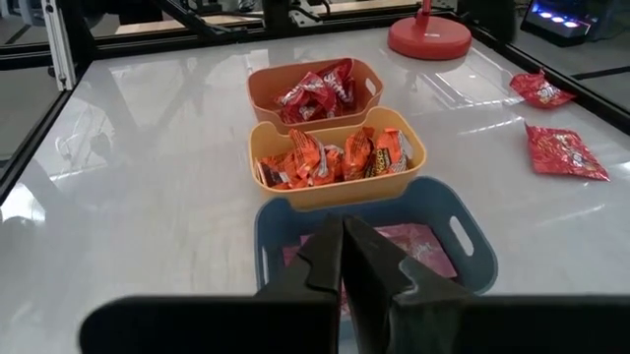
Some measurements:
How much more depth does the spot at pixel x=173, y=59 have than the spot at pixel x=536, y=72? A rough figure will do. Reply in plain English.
It's 85 millimeters deeper.

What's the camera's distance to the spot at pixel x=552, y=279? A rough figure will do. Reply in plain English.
It's 259 millimeters away.

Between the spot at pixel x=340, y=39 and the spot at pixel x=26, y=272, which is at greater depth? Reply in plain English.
The farther one is the spot at pixel x=340, y=39.

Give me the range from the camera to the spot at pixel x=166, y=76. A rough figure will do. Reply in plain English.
Approximately 534 millimeters.

